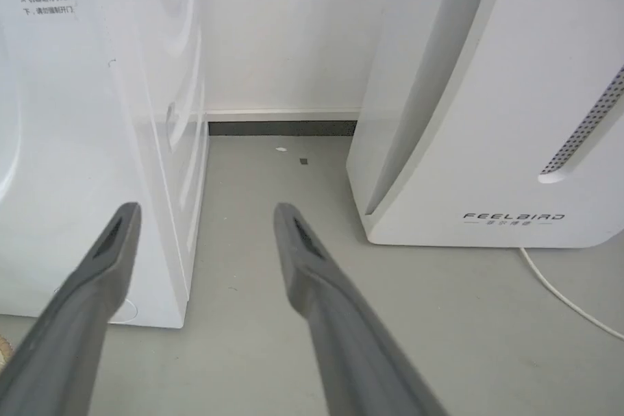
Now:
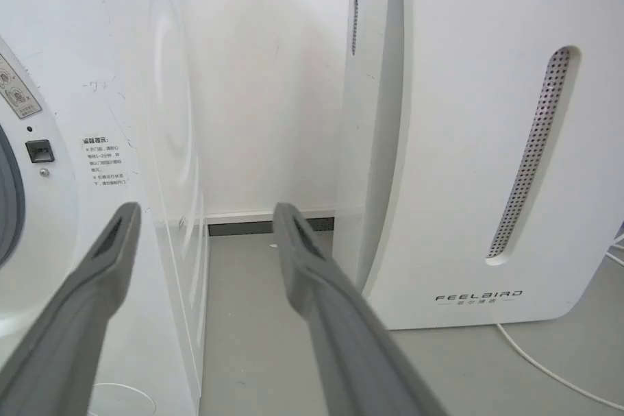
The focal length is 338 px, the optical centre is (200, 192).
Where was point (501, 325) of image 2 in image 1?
[524, 250]
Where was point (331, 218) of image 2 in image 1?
[352, 122]
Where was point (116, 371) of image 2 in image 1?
hidden
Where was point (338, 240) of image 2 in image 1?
[356, 148]
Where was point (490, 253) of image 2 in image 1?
[544, 168]
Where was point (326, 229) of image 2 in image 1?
[343, 135]
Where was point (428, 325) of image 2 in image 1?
[445, 244]
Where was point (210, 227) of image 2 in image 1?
[211, 124]
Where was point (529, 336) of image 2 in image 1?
[554, 263]
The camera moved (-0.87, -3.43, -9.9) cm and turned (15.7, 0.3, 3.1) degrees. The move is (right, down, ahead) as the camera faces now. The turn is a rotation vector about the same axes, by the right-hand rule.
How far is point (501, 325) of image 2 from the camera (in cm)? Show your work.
Same point in image 1: (524, 250)
Lens distortion: too large to triangulate
Estimated depth ≈ 60.7 cm
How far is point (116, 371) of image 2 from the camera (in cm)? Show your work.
Same point in image 1: hidden, so can't triangulate
Estimated depth ≈ 45.4 cm
